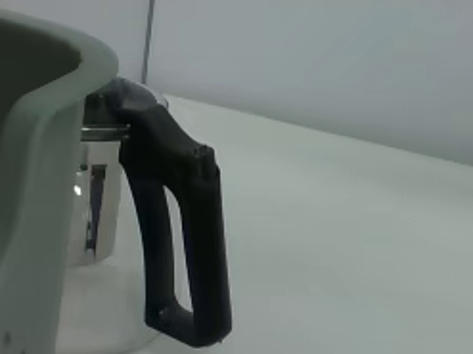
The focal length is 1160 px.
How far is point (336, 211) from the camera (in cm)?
75.8
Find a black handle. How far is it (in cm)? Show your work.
Pixel: (161, 159)
Opposite edges: (153, 97), (202, 347)
Apparent span = sqrt((202 - 153)^2 + (347 - 97)^2) = 255 px
Physical span: about 11.4 cm
Distance = focal length * physical span / apparent span = 1160 * 11.4 / 255 = 51.9 cm
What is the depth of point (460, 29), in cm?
86.5
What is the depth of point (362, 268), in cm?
68.0
